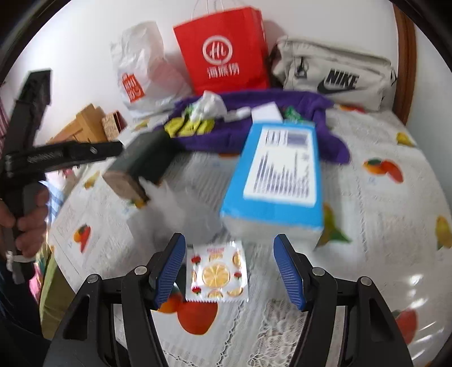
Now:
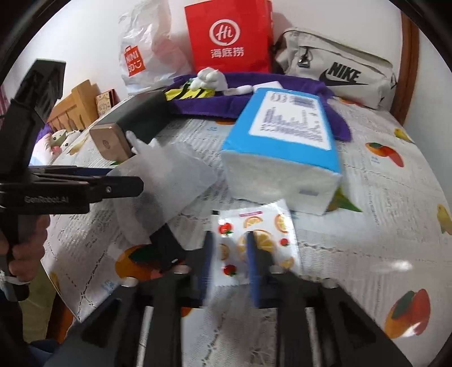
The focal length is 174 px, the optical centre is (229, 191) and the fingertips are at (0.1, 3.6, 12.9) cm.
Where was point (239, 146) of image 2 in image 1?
[235, 209]
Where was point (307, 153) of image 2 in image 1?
[292, 213]
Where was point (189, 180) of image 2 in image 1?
[200, 227]
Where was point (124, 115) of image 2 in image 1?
[133, 162]
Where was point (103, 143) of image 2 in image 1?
[117, 187]
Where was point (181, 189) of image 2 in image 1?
[193, 236]
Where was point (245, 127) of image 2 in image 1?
[240, 186]
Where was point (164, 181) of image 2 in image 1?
[178, 228]
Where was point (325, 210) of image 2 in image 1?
[315, 245]
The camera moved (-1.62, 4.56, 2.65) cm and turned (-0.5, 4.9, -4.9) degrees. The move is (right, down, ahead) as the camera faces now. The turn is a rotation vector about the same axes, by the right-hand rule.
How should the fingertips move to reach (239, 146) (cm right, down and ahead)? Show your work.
In image 1: (235, 209)
Lens distortion: small
With the camera's turn undone = (235, 209) rotated by (0.5, -4.9, 4.9) degrees = (219, 207)
Shift in y = 207 - 146 = 61 px
Pixels from centre = 207 - 191 = 16 px
Depth = (focal length × move down - pixels from centre × move ahead) / shift = (174 × 4.56 - 16 × 2.65) / 61 = (793.44 - 42.4) / 61 = 751.04 / 61 = 12.3 cm
Right of the camera = (x - centre x) × depth / focal length = (239 - 229) × 12.3 / 174 = 0.7 cm
Down from the camera = (y - centre y) × depth / focal length = (146 - 191) × 12.3 / 174 = -3.2 cm
Offset = (right, down, depth) - fingertips = (0.7, -3.2, 12.3) - (0.1, 3.6, 12.9) = (0.6, -6.8, -0.6) cm
Would closing now pinch that exact spot? no
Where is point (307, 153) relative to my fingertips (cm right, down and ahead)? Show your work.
In image 1: (292, 213)
Lens distortion: small
With the camera's turn undone = (292, 213) rotated by (0.5, -4.9, 4.9) degrees = (274, 215)
Shift in y = 215 - 153 = 62 px
Pixels from centre = 215 - 191 = 24 px
Depth = (focal length × move down - pixels from centre × move ahead) / shift = (174 × 4.56 - 24 × 2.65) / 62 = (793.44 - 63.6) / 62 = 729.84 / 62 = 11.8 cm
Right of the camera ≈ 5.7 cm
Down from the camera ≈ -2.8 cm
Offset = (right, down, depth) - fingertips = (5.7, -2.8, 11.8) - (0.1, 3.6, 12.9) = (5.6, -6.4, -1.1) cm
Would closing now pinch that exact spot? no
